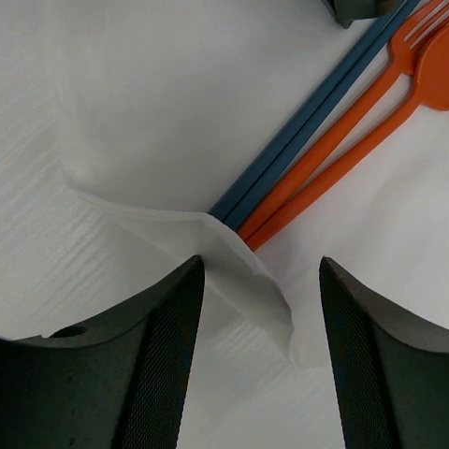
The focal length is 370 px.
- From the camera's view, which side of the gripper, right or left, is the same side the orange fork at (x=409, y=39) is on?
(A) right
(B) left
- (A) right
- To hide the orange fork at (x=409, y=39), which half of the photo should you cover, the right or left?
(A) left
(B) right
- (B) right
